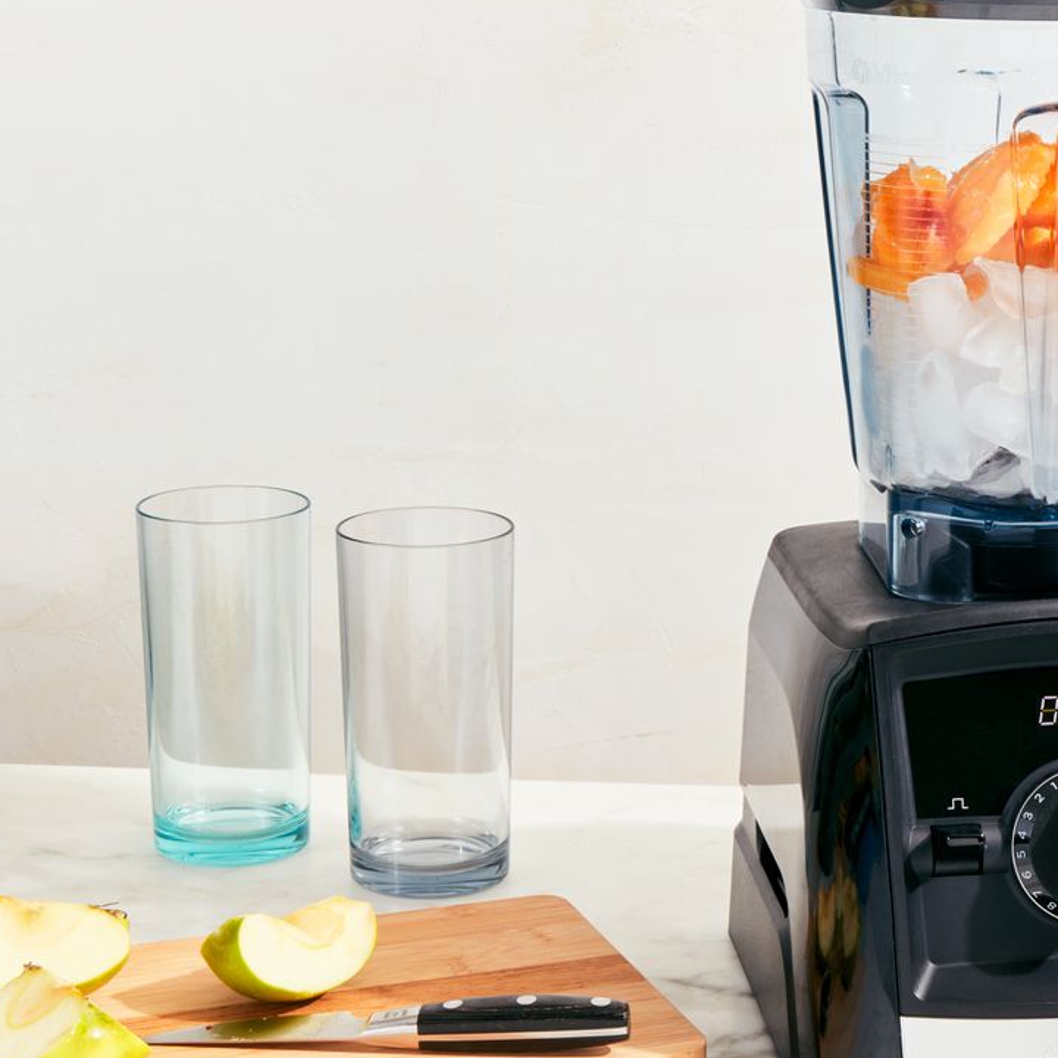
| the point at [40, 212] or the kitchen knife farther away | point at [40, 212] |
| the blender container depth (m) | 1.13 |
| direct distance the blue tinted drinking glass at [224, 669]–the kitchen knife at [434, 1026] (m) | 0.26 |
| the vitamix blender at [1030, 490] to the blender container at [1046, 187] dist (m) | 0.11 |
| the point at [537, 141] depth from viewpoint (m) | 1.43 |
